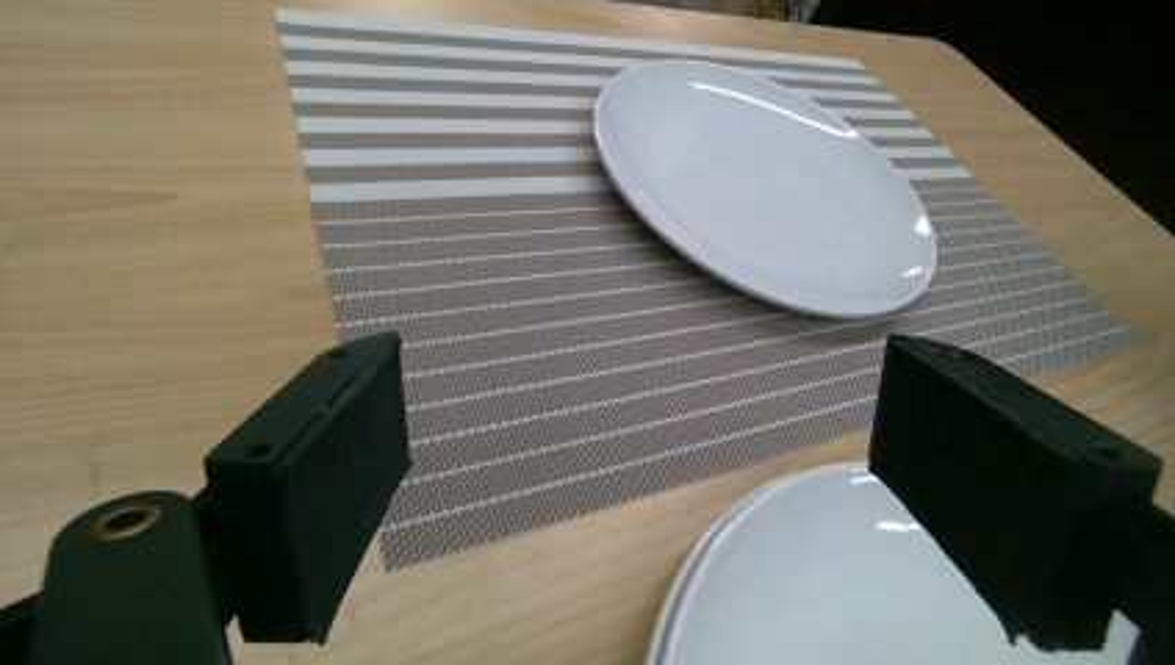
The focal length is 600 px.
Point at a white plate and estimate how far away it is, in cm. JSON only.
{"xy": [760, 187], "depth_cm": 34.0}
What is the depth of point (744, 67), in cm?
43.8
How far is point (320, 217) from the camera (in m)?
0.241
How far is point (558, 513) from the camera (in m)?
0.197
